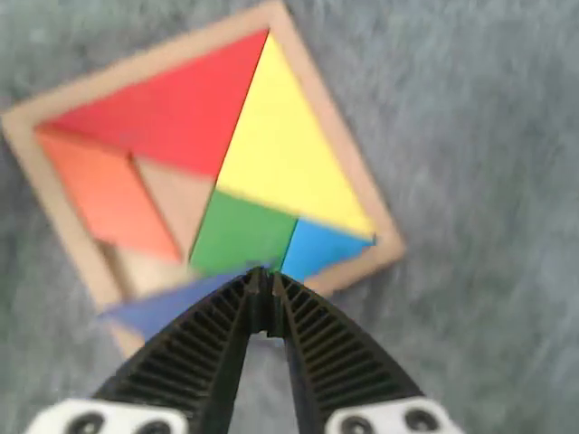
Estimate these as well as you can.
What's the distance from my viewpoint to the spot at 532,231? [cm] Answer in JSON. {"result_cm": 18.8}
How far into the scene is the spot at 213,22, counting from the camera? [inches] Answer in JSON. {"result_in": 7.0}
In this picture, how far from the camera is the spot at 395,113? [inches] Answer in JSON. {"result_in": 7.3}
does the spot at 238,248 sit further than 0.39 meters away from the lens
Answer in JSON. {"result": false}
